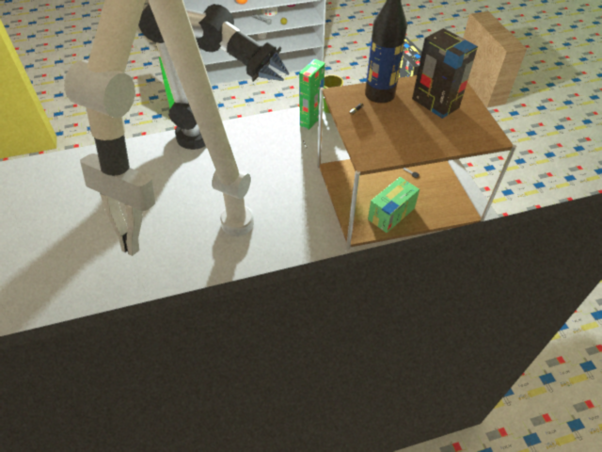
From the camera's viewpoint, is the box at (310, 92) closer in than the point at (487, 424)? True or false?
true
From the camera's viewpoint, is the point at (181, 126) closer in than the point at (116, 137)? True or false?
false
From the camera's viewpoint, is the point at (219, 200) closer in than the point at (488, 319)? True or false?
false
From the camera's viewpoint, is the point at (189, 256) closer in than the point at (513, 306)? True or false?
false
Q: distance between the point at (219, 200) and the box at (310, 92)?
roughly 0.42 m
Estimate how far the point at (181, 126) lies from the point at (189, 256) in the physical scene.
roughly 0.42 m
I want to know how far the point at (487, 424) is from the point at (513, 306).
roughly 0.94 m
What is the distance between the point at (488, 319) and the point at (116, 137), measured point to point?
roughly 0.80 m
